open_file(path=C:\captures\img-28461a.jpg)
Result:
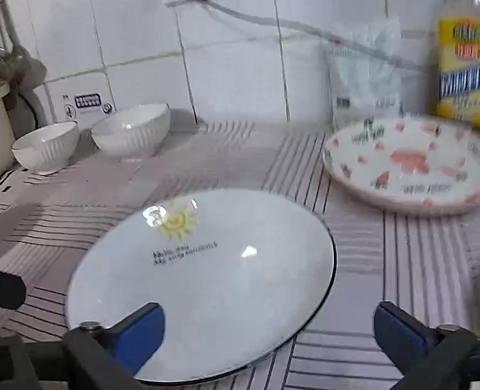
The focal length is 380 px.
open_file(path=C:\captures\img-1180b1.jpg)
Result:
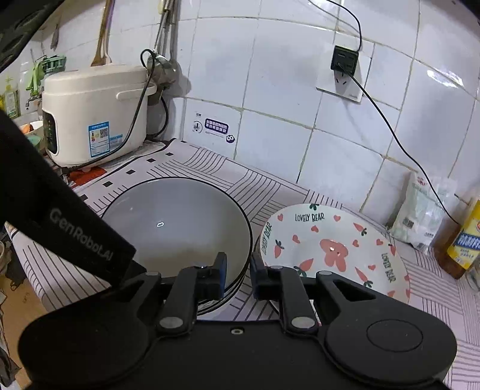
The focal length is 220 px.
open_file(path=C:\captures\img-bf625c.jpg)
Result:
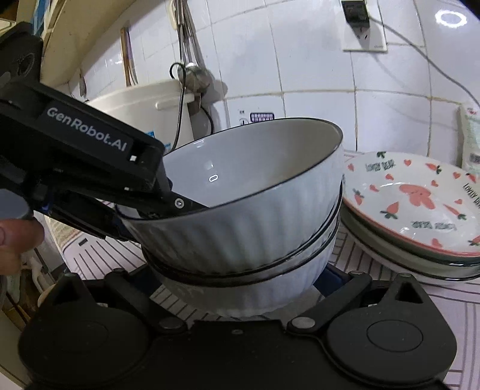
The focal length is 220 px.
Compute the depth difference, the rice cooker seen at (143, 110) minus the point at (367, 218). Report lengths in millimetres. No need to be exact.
241 mm

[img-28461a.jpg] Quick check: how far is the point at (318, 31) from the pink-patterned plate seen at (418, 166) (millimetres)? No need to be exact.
234 mm

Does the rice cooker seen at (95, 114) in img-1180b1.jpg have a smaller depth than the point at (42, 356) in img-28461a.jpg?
no

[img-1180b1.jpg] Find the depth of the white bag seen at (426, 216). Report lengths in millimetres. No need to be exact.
295 mm

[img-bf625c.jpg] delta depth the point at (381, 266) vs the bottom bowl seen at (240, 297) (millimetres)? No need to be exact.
72 mm

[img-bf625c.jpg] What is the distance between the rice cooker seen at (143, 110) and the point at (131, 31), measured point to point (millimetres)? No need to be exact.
494 mm

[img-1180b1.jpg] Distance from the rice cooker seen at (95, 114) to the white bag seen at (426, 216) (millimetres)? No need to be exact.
629 mm

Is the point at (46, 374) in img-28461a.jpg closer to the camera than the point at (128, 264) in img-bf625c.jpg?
yes

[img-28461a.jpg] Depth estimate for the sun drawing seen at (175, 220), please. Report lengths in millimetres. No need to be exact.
349 mm

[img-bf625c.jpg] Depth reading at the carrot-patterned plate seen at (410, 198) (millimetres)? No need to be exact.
185 mm

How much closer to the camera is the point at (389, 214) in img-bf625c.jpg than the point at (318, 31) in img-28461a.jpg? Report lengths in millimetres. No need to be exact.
311 mm

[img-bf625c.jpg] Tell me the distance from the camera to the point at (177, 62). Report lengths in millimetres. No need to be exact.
431 mm

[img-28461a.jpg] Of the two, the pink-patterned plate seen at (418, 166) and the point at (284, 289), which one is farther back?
the pink-patterned plate seen at (418, 166)

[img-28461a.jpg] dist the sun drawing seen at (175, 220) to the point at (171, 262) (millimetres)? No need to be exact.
46 mm

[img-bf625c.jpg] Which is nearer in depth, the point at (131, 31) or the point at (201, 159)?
the point at (201, 159)

